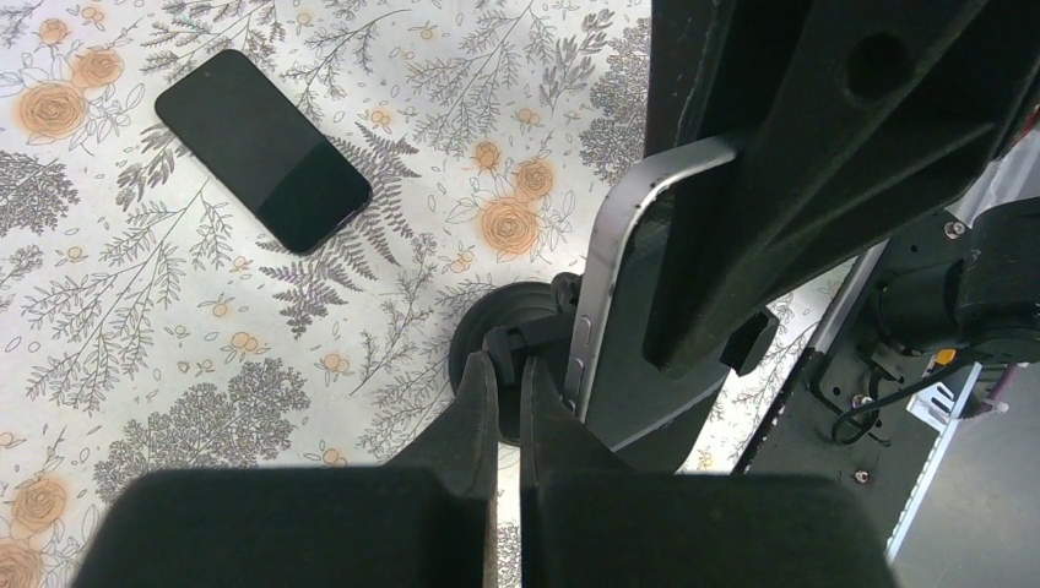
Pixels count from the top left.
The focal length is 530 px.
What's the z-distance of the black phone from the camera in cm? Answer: roughly 35.7 centimeters
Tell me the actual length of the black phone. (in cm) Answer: roughly 14.7 centimeters
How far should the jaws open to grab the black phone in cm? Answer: roughly 7.1 centimeters
